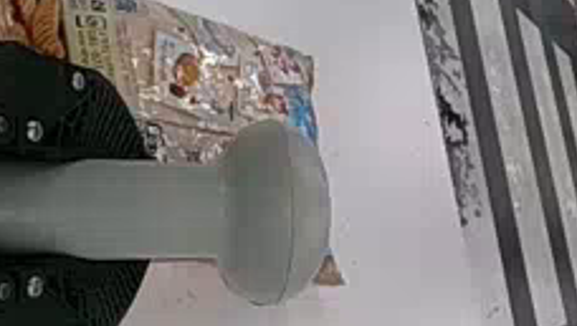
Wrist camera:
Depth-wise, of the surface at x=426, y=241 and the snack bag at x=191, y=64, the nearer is the snack bag at x=191, y=64.
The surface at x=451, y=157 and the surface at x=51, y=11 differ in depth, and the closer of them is the surface at x=51, y=11.
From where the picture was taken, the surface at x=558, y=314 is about 3.10 metres away.
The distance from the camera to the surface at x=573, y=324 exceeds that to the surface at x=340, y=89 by 2.80 metres.
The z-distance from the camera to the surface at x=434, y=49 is 2.64 metres.
